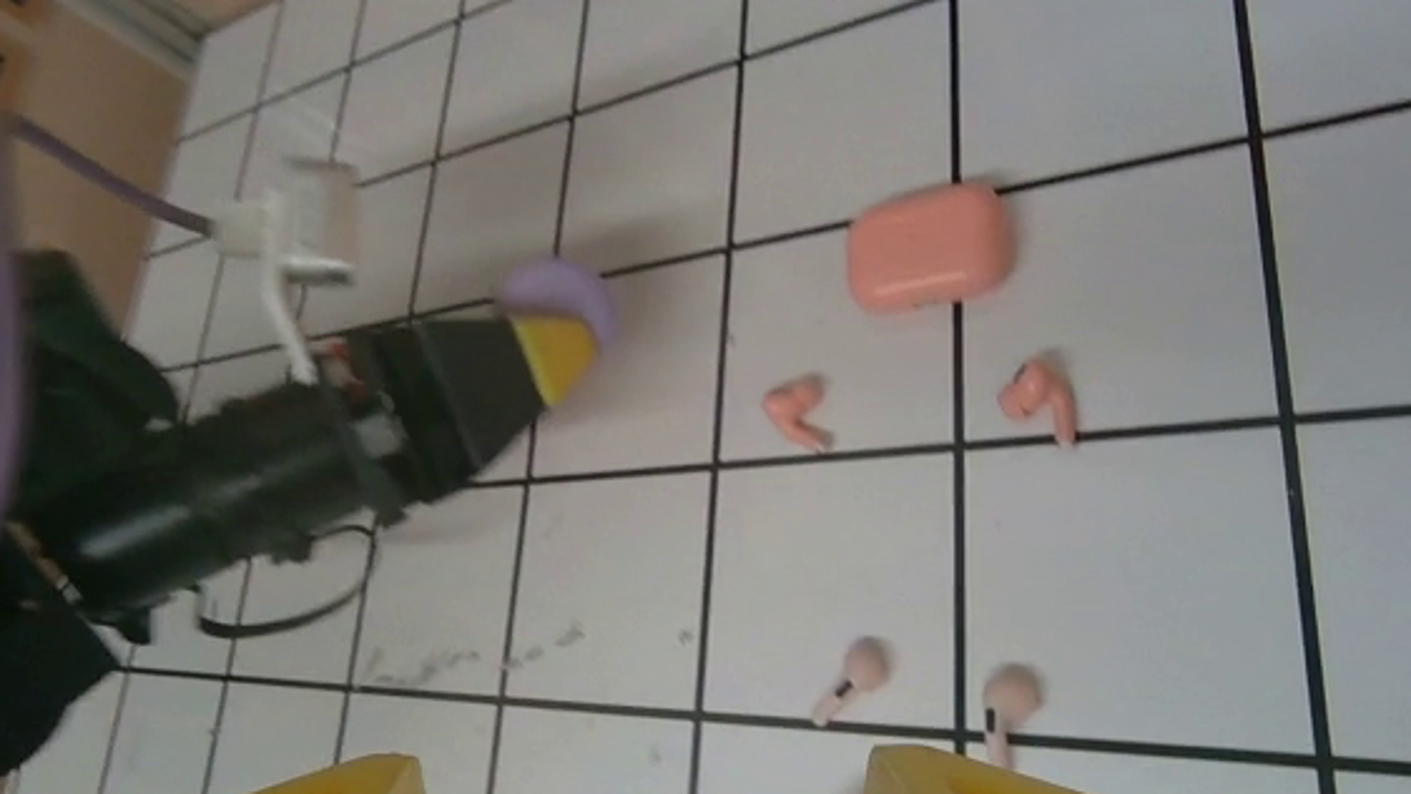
**Sweeping a sheet leftward across the whole view, which ends up covered last: the pink earbud at column 1038, row 385 or the purple disc?**
the purple disc

**To reach the small pale mauve earbud at column 864, row 669 starting at the purple disc, which would be the wrong way to move in the image, left or right?**
left

**Which side of the photo is the pink earbud at column 1038, row 385 on, right or left?**
right

